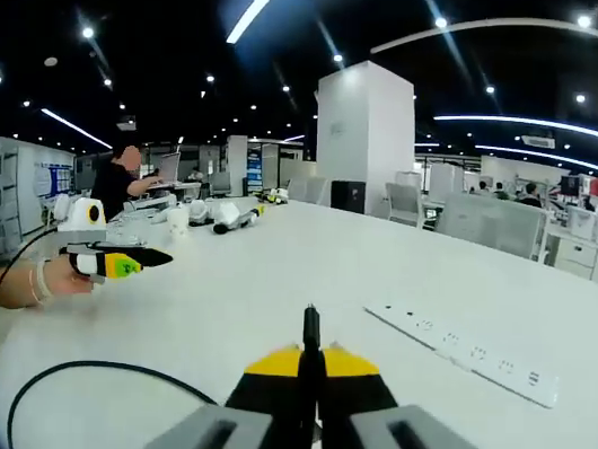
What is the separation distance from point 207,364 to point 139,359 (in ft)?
0.266

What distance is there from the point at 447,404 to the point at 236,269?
1.357ft

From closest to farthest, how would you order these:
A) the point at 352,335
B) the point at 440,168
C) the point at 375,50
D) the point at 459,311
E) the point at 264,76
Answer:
the point at 352,335, the point at 459,311, the point at 440,168, the point at 375,50, the point at 264,76

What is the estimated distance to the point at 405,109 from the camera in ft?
9.565

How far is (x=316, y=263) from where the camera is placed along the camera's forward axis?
0.498 metres

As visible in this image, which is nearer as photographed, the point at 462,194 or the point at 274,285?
the point at 274,285

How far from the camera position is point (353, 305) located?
0.329m

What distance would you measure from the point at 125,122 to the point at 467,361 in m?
6.920

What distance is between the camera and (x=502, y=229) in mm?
630

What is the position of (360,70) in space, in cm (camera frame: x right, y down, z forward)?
(76.3, -200.5, 254.2)

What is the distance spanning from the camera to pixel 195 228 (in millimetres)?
783

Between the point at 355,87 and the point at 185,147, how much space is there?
17.020 ft

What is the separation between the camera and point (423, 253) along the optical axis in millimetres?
576

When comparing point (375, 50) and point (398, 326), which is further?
point (375, 50)

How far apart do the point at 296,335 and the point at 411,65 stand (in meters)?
4.052

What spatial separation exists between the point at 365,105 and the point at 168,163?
2292mm

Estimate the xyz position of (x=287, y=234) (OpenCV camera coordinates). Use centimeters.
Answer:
(-3.7, 3.0, 74.0)

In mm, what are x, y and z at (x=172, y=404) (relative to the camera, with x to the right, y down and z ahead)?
(-113, 153, 140)

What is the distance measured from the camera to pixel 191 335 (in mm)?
242

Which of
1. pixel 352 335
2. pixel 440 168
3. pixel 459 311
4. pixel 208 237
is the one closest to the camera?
pixel 352 335

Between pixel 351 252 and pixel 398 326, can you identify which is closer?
pixel 398 326

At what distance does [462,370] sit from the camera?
0.566 feet

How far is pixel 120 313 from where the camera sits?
0.845ft
